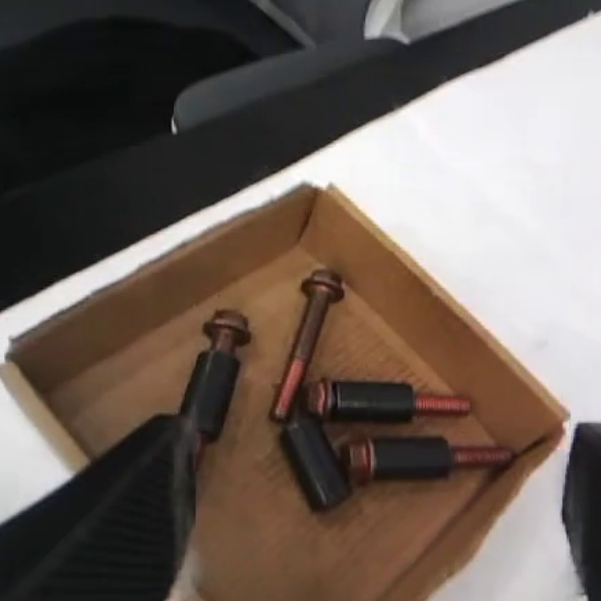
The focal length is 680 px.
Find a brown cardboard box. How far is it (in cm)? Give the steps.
Pixel: (294, 578)
Edge pixels: (167, 254), (438, 585)
Size in pixels = √((438 − 167)² + (585 − 254)²) = 428 px
Physical size ≈ 16.3 cm
Distance = focal length × physical size ÷ size in pixels = 680 × 16.3 ÷ 428 = 25.9 cm
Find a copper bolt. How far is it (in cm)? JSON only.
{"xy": [324, 290], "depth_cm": 31.7}
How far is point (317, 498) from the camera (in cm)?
26.2
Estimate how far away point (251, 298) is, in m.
0.316
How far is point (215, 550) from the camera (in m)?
0.256
